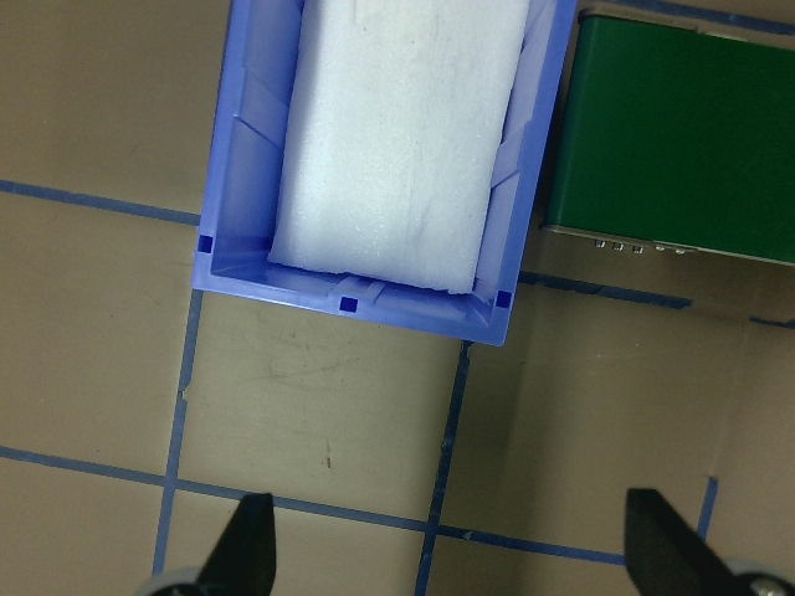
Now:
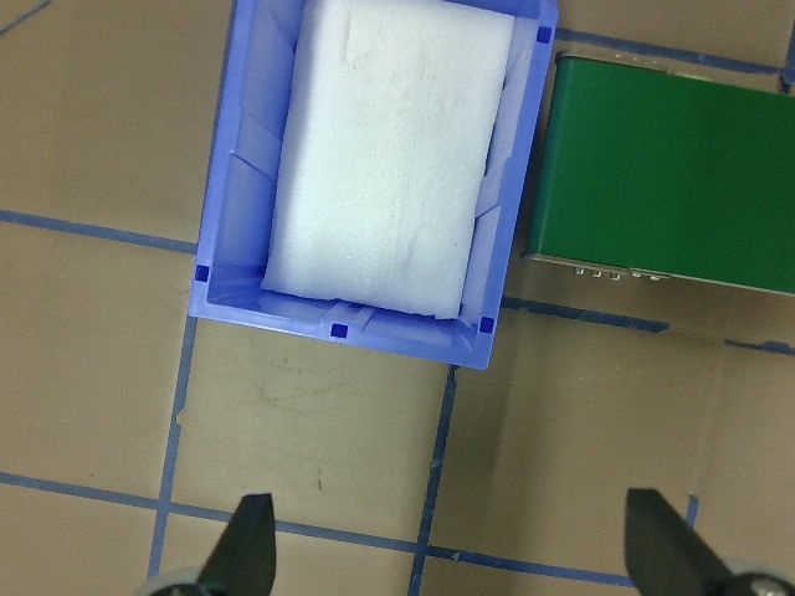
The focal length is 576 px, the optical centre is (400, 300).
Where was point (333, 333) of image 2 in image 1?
[342, 307]
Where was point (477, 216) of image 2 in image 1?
[493, 186]
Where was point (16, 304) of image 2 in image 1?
[18, 277]
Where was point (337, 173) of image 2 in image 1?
[346, 140]
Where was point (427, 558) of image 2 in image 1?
[438, 537]
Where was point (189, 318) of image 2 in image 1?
[194, 291]
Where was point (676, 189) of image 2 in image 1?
[704, 157]
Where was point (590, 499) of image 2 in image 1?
[606, 480]
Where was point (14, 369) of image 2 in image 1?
[17, 343]
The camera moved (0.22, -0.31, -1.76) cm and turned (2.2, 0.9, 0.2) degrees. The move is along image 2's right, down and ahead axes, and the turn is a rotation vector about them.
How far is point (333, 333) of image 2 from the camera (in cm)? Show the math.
In image 1: (342, 307)
Lens distortion: small
Without the rotation = (342, 307) rotated by (-2.2, -0.9, -0.2) degrees = (333, 329)
Disparity in y = 329 − 333 = -4 px, too small to triangulate
Depth by eye ≈ 37.7 cm
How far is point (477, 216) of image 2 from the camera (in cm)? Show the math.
In image 1: (493, 186)
Lens distortion: small
Without the rotation = (493, 186) rotated by (-2.2, -0.9, -0.2) degrees = (483, 209)
Disparity in y = 209 − 216 = -7 px, too small to triangulate
Depth by eye ≈ 46.8 cm
